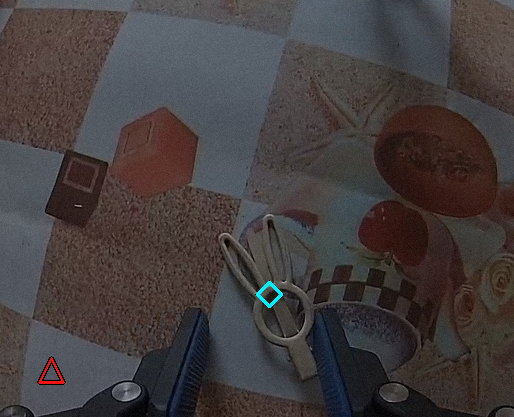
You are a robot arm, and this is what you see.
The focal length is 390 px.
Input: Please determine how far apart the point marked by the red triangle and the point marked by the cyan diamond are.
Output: 3.5 inches.
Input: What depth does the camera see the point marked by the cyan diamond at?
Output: 5.0 inches.
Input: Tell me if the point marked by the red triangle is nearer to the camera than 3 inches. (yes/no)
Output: No.
